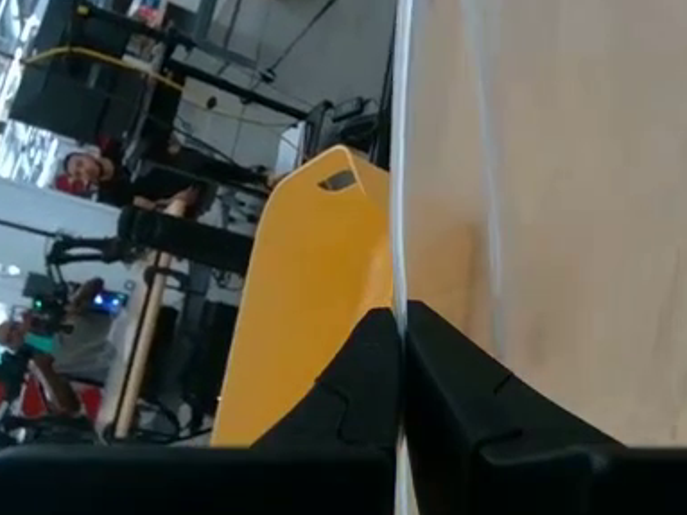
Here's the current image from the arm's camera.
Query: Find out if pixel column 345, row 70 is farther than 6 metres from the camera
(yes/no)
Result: no
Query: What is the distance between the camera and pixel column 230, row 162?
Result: ~3.03 metres
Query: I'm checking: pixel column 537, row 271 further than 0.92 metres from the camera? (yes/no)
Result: no
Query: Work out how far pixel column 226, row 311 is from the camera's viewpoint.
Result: ~2.46 metres
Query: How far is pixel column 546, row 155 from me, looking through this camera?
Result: ~0.40 metres
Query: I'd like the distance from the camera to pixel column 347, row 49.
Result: ~3.14 metres
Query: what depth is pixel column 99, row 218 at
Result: ~3.08 metres
